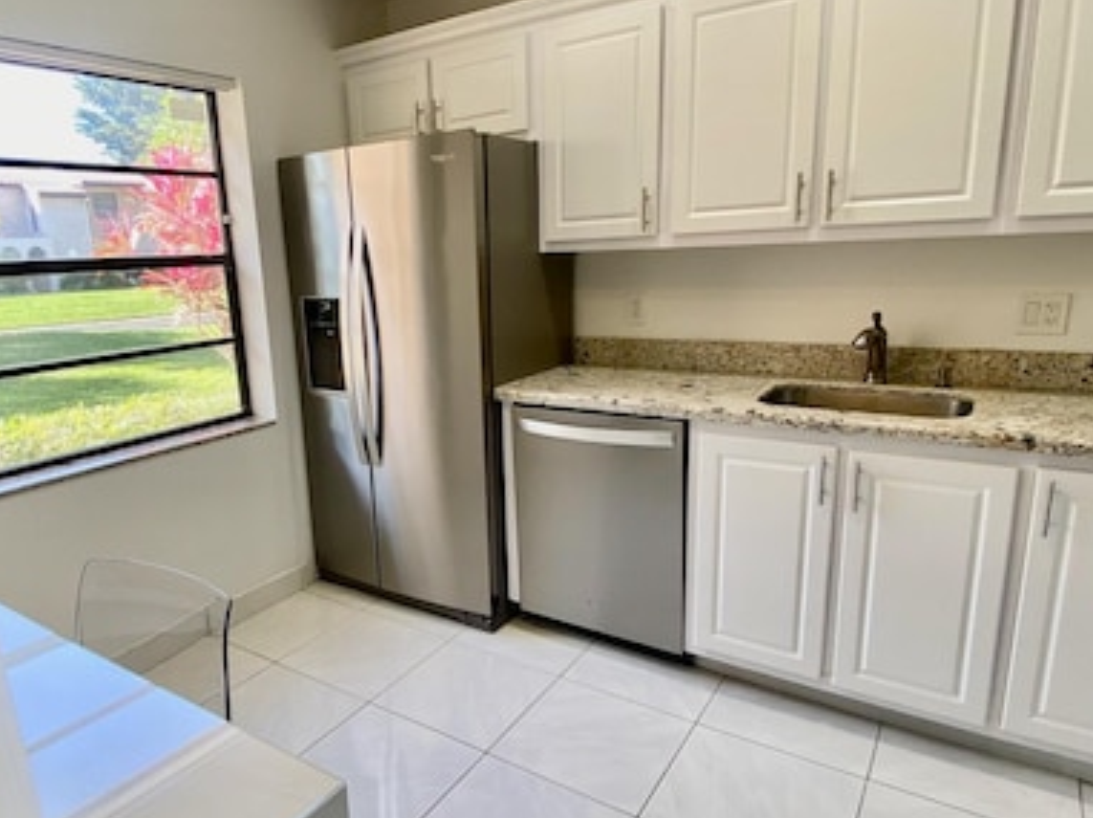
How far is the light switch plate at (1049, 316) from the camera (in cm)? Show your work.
Opposite edges: (1019, 313), (1071, 313)
Physical span ≈ 15.3 cm
Span in pixels = 1071 - 1019 = 52 px
Focal length ≈ 770 px
Depth = focal length × physical span / span in pixels = 770 × 15.3 / 52 = 226.6 cm
